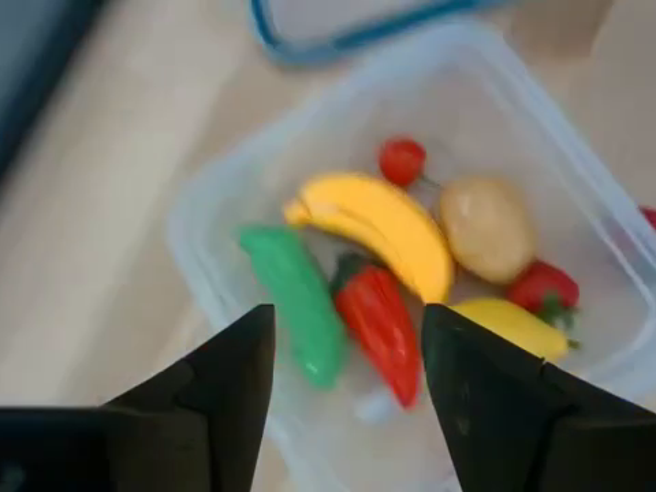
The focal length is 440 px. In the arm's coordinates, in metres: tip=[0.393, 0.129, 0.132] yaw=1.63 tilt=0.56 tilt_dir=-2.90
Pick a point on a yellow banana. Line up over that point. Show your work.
Yellow banana: at (380, 226)
Going straight down, the gripper lands at: (358, 333)
Gap right in the picture ~ 0.013 m
Gap up in the picture ~ 0.051 m
Picture right, in the arm's axes = (cos(yaw), sin(yaw)) = (cos(1.63), sin(1.63)) = (-0.059, 0.998)
Picture up, in the arm's axes = (-sin(yaw), cos(yaw)) = (-0.998, -0.059)
Move = gap right * picture right + gap up * picture up = 0.013 * (-0.059, 0.998) + 0.051 * (-0.998, -0.059) = (-0.052, 0.010) m
Target = tip + move = (0.393, 0.129) + (-0.052, 0.010) = (0.341, 0.139) m
Distance to move = sqrt((-0.052)**2 + 0.010**2) = 0.053 m
Lined up before the move (within 0.02 m)? 0.053 >= 0.02, so no
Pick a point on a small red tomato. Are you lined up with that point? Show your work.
Small red tomato: at (403, 159)
Going straight down, the gripper lands at: (358, 333)
Gap right in the picture ~ 0.026 m
Gap up in the picture ~ 0.091 m
Picture right, in the arm's axes = (cos(yaw), sin(yaw)) = (cos(1.63), sin(1.63)) = (-0.059, 0.998)
Picture up, in the arm's axes = (-sin(yaw), cos(yaw)) = (-0.998, -0.059)
Move = gap right * picture right + gap up * picture up = 0.026 * (-0.059, 0.998) + 0.091 * (-0.998, -0.059) = (-0.092, 0.021) m
Target = tip + move = (0.393, 0.129) + (-0.092, 0.021) = (0.301, 0.150) m
Distance to move = sqrt((-0.092)**2 + 0.021**2) = 0.094 m
Lined up (within 0.02 m)? 0.094 >= 0.02, so no
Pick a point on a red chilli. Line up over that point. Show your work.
Red chilli: at (380, 328)
Going straight down, the gripper lands at: (358, 333)
Gap right in the picture ~ 0.011 m
Gap up in the picture ~ 0.002 m
Picture right, in the arm's axes = (cos(yaw), sin(yaw)) = (cos(1.63), sin(1.63)) = (-0.059, 0.998)
Picture up, in the arm's axes = (-sin(yaw), cos(yaw)) = (-0.998, -0.059)
Move = gap right * picture right + gap up * picture up = 0.011 * (-0.059, 0.998) + 0.002 * (-0.998, -0.059) = (-0.003, 0.011) m
Target = tip + move = (0.393, 0.129) + (-0.003, 0.011) = (0.390, 0.140) m
Distance to move = sqrt((-0.003)**2 + 0.011**2) = 0.011 m
Lined up before the move (within 0.02 m)? 0.011 < 0.02, so yes
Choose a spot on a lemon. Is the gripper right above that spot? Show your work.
Lemon: at (510, 325)
Going straight down, the gripper lands at: (358, 333)
Gap right in the picture ~ 0.068 m
Gap up in the picture ~ 0.003 m
Picture right, in the arm's axes = (cos(yaw), sin(yaw)) = (cos(1.63), sin(1.63)) = (-0.059, 0.998)
Picture up, in the arm's axes = (-sin(yaw), cos(yaw)) = (-0.998, -0.059)
Move = gap right * picture right + gap up * picture up = 0.068 * (-0.059, 0.998) + 0.003 * (-0.998, -0.059) = (-0.007, 0.068) m
Target = tip + move = (0.393, 0.129) + (-0.007, 0.068) = (0.386, 0.197) m
Distance to move = sqrt((-0.007)**2 + 0.068**2) = 0.068 m
Lined up (within 0.02 m)? 0.068 >= 0.02, so no
